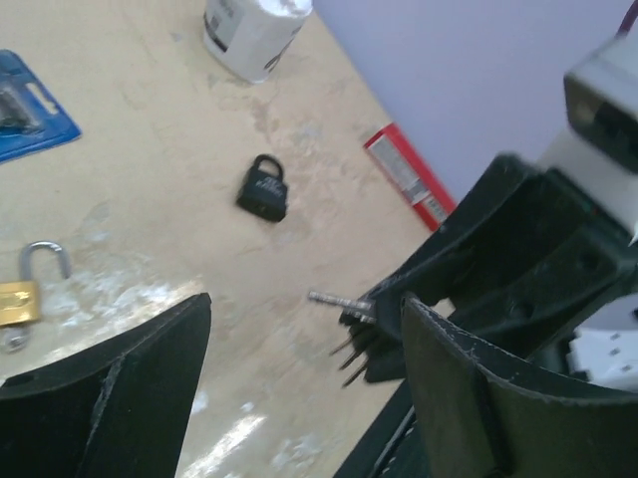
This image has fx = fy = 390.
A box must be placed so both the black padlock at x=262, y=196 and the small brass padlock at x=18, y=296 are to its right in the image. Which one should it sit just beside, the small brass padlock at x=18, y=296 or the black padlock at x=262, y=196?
The small brass padlock.

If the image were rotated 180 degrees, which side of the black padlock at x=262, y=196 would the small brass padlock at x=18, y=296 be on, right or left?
Right.

